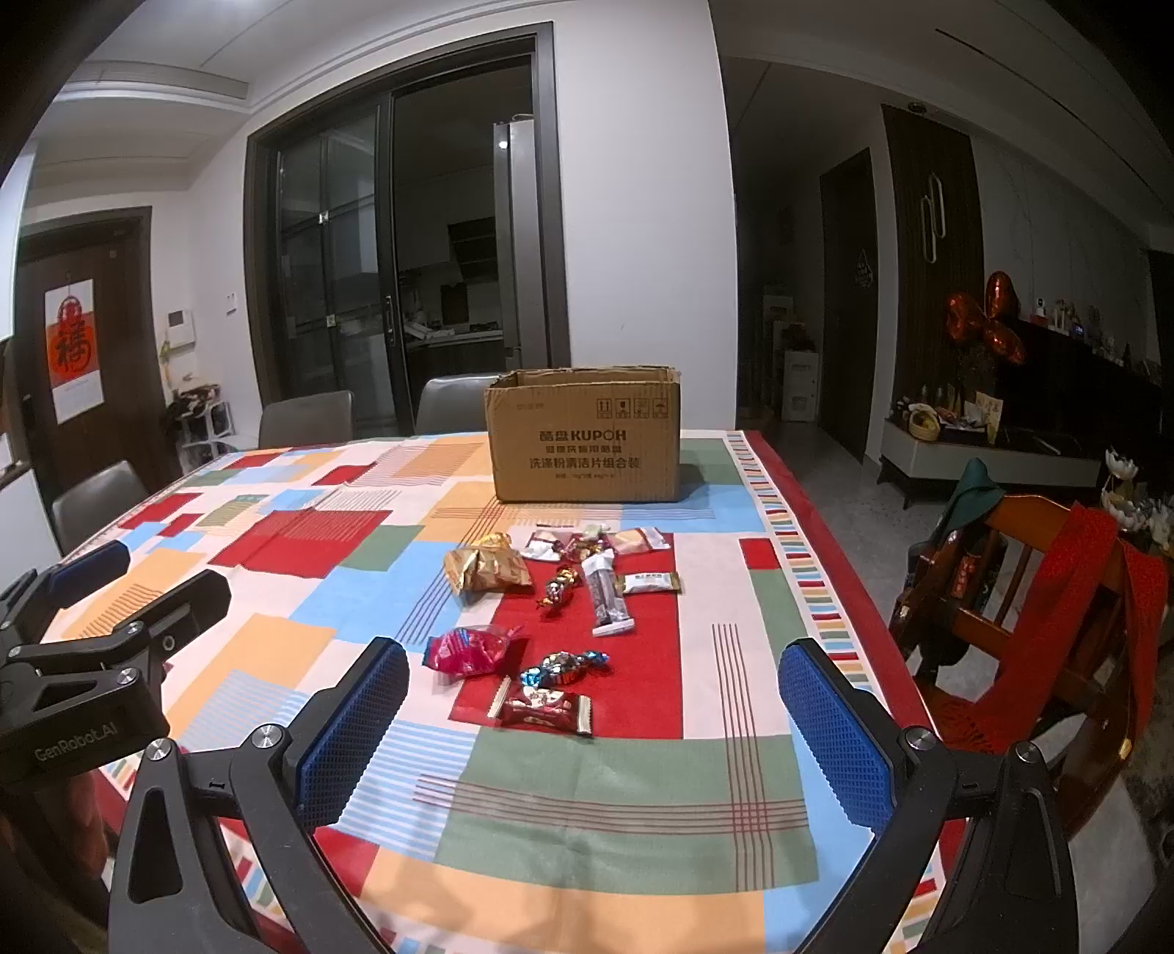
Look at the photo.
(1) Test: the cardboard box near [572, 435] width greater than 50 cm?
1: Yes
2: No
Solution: 2
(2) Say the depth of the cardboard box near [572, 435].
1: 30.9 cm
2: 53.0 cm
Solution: 2
